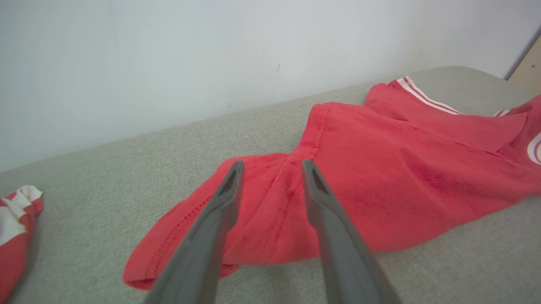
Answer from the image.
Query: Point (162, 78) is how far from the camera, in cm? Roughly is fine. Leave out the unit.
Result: 37
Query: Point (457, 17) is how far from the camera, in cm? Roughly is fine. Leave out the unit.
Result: 54
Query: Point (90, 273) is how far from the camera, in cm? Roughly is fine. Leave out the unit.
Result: 14
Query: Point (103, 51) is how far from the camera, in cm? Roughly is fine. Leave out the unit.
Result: 31
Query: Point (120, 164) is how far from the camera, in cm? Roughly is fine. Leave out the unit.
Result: 21
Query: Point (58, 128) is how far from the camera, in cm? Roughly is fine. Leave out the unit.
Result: 35
